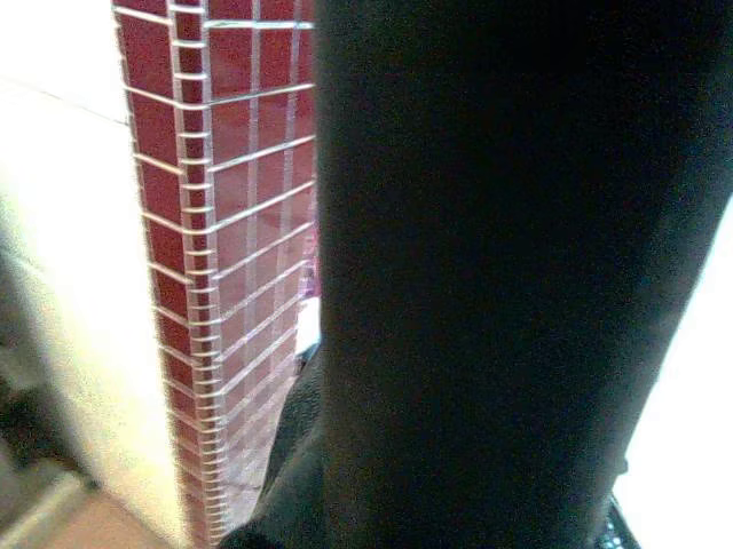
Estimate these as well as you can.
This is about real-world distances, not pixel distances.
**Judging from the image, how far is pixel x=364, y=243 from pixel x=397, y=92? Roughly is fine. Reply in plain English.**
Best guess: 25 mm.

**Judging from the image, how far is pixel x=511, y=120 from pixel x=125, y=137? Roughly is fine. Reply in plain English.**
Best guess: 311 mm.

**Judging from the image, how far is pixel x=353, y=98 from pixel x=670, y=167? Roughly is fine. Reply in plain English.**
Best guess: 52 mm.

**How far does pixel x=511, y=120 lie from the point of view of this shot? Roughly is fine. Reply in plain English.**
It's roughly 72 mm from the lens.

